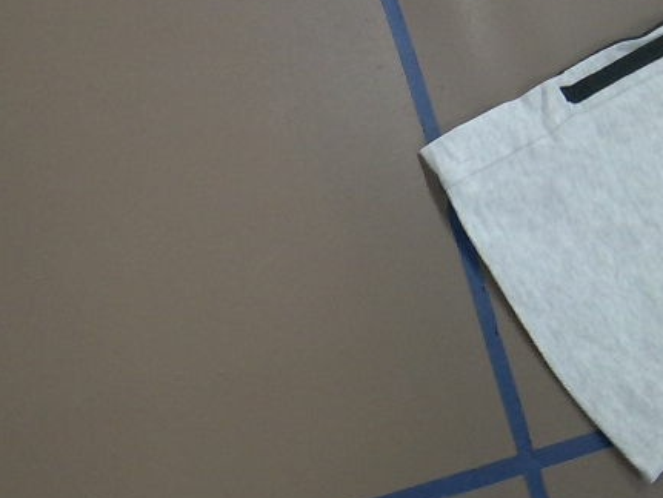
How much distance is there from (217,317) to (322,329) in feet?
0.127

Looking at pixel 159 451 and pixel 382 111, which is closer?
pixel 159 451

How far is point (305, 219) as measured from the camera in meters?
0.271

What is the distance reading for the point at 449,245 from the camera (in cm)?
28.4

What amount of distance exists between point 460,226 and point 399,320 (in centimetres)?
4.7

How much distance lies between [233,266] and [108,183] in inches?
2.12

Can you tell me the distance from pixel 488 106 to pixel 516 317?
0.288ft

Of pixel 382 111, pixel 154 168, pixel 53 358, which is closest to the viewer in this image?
pixel 53 358

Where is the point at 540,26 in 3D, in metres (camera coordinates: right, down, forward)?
(0.089, -0.094, 0.318)

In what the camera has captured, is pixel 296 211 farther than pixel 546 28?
No

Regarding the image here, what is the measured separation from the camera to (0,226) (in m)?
0.244

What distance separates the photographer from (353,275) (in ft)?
0.887

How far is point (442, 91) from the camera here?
29.9 cm

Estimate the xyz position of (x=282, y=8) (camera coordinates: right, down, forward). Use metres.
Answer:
(-0.020, -0.095, 0.290)

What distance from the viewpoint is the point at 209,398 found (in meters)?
0.247

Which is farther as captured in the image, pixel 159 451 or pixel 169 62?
pixel 169 62

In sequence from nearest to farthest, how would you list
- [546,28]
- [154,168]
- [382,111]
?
1. [154,168]
2. [382,111]
3. [546,28]

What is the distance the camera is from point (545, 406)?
0.278m

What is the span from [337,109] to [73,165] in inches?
4.04

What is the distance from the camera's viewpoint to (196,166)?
26.6 centimetres

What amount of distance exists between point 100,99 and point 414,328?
14.4 cm

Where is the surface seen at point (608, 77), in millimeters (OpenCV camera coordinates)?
(119, -73, 321)

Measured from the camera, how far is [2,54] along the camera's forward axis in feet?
0.851
